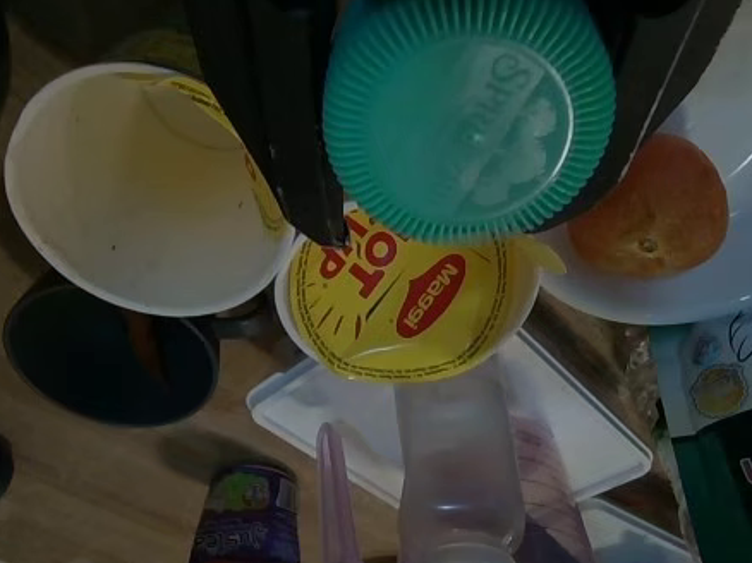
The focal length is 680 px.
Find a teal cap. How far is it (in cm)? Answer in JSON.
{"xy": [469, 86], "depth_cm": 6.6}
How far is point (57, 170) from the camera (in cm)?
21.6
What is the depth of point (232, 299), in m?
0.215
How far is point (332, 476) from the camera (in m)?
0.331
